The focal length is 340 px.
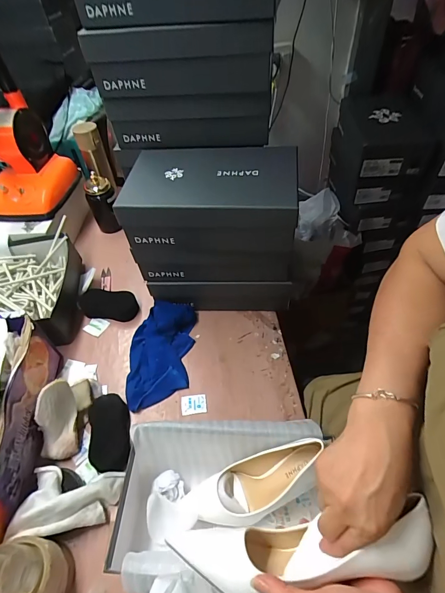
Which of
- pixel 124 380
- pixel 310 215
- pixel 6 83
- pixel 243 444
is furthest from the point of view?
pixel 310 215

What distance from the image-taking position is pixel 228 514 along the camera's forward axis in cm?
47.7

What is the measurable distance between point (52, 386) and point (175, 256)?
30.1 cm

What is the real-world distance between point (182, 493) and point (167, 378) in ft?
0.67

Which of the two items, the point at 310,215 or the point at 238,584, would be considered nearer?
the point at 238,584

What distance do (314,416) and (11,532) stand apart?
48.6cm

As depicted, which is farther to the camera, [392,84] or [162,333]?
[392,84]

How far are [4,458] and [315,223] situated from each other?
34.95 inches

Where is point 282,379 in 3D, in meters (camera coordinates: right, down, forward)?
(0.115, 0.158, 0.645)

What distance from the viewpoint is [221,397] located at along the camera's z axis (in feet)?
2.09

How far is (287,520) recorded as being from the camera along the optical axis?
496mm

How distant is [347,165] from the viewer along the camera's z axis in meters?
1.10

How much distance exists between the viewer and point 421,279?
14.14 inches

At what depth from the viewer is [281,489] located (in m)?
0.47

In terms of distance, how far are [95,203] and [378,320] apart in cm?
76.1

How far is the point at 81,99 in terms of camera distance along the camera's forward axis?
3.291 feet

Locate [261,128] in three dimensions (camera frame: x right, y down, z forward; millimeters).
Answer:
(74, -316, 632)

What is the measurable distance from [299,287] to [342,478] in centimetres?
83.1

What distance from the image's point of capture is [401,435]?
0.30m

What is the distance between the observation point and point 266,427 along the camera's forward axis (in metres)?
0.50

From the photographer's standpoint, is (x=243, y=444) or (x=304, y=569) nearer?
(x=304, y=569)

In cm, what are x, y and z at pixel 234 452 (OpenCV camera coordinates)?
(1.9, 24.2, 52.4)

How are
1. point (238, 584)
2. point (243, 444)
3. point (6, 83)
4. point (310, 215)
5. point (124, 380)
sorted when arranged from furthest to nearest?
point (310, 215) → point (6, 83) → point (124, 380) → point (243, 444) → point (238, 584)
